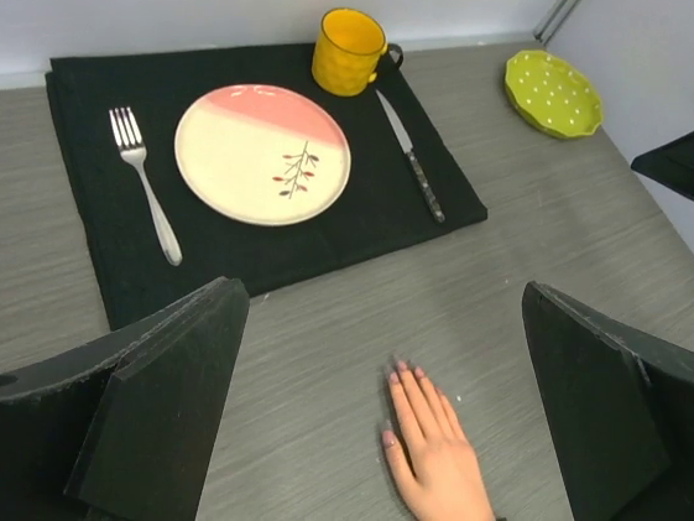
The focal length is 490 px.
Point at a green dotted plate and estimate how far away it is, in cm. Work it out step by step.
Position in the image: (549, 93)
Opposite edges: (513, 56), (591, 134)
Span in pixels = √((591 − 513)² + (134 − 56)²) = 110 px
True span ≈ 19.4 cm
Depth = focal length × true span / span in pixels = 490 × 19.4 / 110 = 86.4 cm
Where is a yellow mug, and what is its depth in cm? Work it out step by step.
Position in the image: (335, 69)
Opposite edges: (316, 81), (379, 25)
Span in pixels = √((379 − 316)² + (81 − 25)²) = 84 px
True span ≈ 11.5 cm
Depth = focal length × true span / span in pixels = 490 × 11.5 / 84 = 67.1 cm
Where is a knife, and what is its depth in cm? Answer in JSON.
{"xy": [405, 140], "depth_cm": 68.5}
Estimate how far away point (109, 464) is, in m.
0.08
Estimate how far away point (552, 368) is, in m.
0.12
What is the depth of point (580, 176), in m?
0.79
